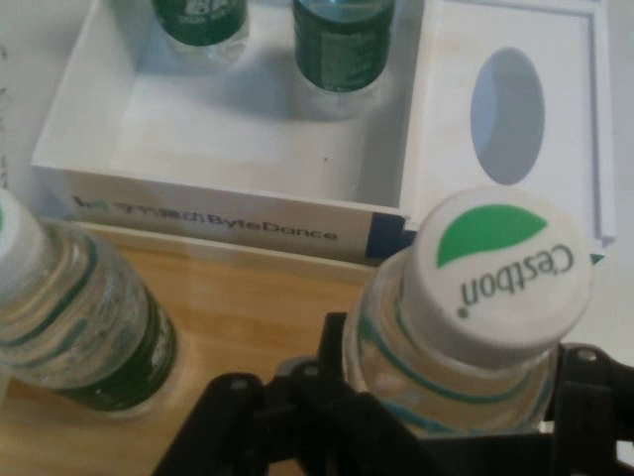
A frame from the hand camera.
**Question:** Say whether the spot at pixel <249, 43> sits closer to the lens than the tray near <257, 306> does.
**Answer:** No

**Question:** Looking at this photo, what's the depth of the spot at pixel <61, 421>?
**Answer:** Roughly 33.1 centimeters

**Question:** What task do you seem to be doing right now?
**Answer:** I seem to be moving water bottles between the table and the white box.

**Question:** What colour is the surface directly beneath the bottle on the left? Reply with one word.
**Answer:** Brown

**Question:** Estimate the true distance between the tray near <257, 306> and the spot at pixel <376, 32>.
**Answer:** Roughly 17.4 centimeters

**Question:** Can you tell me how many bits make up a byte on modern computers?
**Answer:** Eight bits

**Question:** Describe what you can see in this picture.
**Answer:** A black gripper is around a Cestbon bottle with a white cap, with another bottle to the left on a wooden surface and two more in a white box marked ByteDance.

